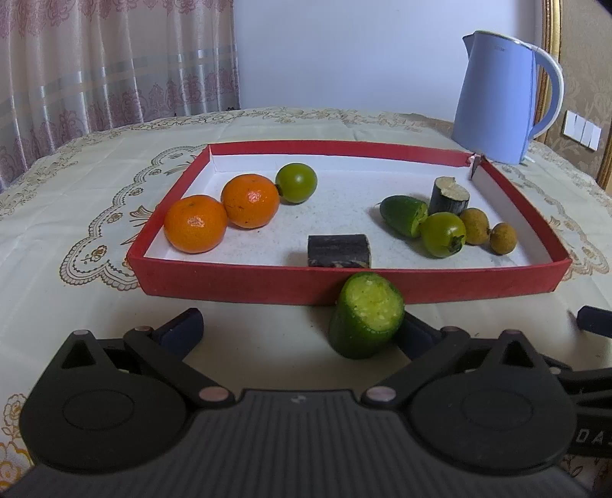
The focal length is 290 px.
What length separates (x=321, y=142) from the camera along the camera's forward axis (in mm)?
288

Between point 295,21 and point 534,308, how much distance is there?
1.204 metres

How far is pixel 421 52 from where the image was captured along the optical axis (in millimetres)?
808

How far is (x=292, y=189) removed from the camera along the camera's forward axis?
0.232 metres

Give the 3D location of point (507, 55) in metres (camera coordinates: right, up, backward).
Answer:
(0.338, 0.304, -0.291)

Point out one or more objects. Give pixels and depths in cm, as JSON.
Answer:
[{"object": "blue kettle", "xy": [497, 96], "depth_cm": 34.1}, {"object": "red tray", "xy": [237, 282], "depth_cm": 15.0}, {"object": "cane stump", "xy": [450, 195], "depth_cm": 21.1}, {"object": "green round fruit", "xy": [297, 183], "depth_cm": 23.0}]

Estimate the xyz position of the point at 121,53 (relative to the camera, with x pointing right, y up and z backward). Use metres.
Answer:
(-0.569, 0.607, -0.631)

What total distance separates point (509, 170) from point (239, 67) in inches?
45.89

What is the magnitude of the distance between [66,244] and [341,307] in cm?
25.4

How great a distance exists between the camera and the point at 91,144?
45.0cm

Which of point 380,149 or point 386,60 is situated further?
point 386,60

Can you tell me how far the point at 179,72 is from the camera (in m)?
0.908

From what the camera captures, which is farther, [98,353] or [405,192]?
[405,192]

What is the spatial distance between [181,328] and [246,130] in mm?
386

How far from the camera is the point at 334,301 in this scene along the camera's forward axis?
0.514 feet

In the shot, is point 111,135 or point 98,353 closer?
point 98,353

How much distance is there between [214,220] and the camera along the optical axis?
0.606 ft

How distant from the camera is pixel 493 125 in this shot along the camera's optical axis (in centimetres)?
36.9
